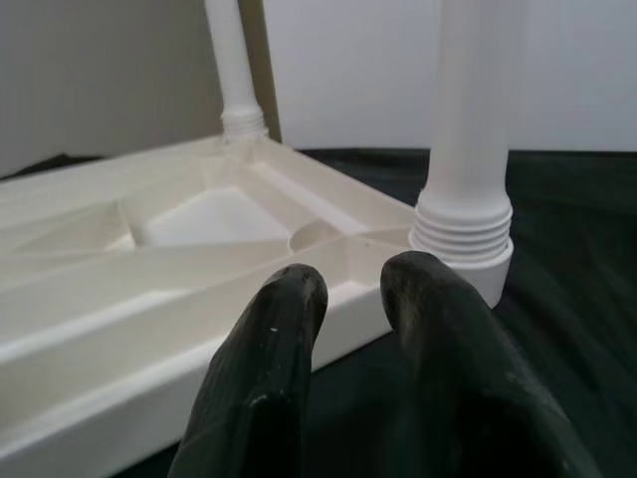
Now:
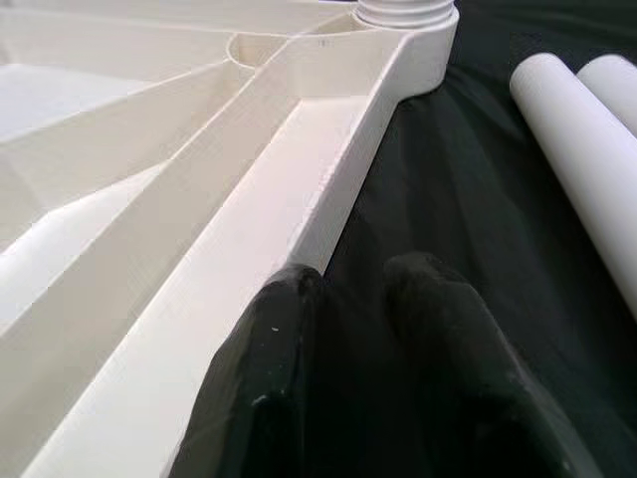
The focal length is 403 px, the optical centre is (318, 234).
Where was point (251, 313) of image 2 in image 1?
on the gripper
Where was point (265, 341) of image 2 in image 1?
on the gripper
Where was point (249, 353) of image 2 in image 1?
on the gripper
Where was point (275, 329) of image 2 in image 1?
on the gripper
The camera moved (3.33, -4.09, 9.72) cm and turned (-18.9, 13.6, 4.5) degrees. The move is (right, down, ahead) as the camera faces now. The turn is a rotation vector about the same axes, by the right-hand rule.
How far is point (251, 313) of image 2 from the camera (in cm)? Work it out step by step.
Match in image 1: it moves with the camera, so can't triangulate
Estimated depth ≈ 7.2 cm
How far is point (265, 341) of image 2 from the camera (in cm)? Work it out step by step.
Match in image 1: it moves with the camera, so can't triangulate
Estimated depth ≈ 6.3 cm
